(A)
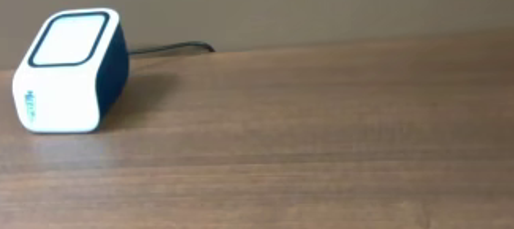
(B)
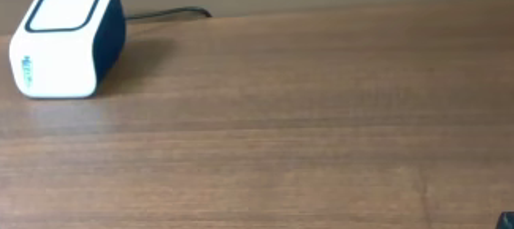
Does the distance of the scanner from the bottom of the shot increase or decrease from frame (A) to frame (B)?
increase
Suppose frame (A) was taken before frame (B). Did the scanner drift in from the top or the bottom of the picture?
the bottom
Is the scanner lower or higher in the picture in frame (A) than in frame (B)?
lower
